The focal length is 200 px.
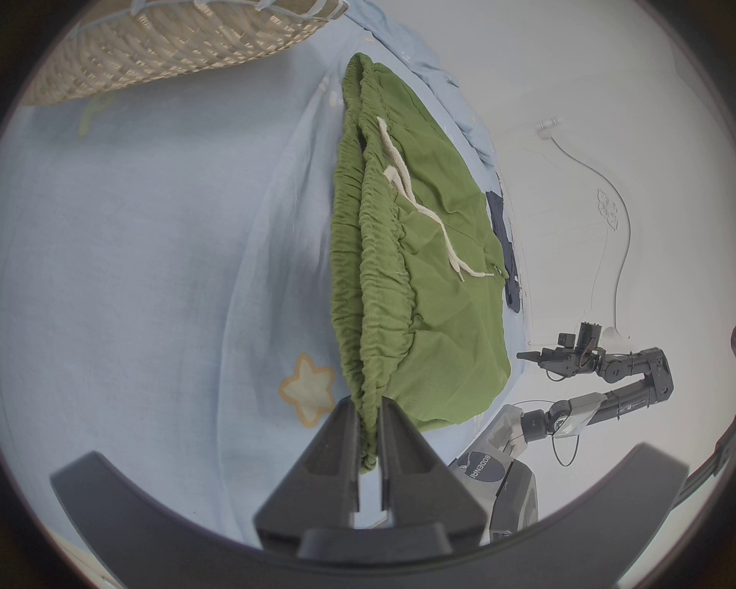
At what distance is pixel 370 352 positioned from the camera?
0.283 feet

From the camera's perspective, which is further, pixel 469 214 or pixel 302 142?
pixel 469 214

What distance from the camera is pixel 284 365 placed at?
0.310 feet

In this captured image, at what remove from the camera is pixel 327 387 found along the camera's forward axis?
0.11 meters

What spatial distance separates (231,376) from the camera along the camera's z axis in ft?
0.25

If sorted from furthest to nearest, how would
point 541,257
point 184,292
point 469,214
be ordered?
point 541,257, point 469,214, point 184,292

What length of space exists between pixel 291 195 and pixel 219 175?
0.04 m

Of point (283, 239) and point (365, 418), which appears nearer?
point (365, 418)

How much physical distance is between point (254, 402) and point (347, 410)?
0.05m

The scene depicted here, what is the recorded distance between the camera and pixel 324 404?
0.347 ft

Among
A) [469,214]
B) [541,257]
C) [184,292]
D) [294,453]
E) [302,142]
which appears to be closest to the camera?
[184,292]

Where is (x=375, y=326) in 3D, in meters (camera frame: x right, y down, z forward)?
(0.004, 0.014, 0.088)

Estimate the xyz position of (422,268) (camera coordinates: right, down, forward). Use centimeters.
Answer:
(3.4, -1.6, 12.1)

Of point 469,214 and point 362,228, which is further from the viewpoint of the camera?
point 469,214

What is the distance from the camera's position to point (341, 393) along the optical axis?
11.5cm

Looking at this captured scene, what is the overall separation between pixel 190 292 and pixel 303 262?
0.06 metres

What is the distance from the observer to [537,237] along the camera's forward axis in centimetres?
80.0

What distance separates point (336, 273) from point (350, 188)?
5.6cm

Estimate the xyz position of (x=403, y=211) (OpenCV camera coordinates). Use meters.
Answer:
(0.024, -0.057, 0.129)

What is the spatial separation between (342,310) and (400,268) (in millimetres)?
39

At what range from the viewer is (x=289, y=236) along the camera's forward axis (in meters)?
0.11

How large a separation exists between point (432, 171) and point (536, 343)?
1.00 meters

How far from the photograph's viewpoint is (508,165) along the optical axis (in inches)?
36.90
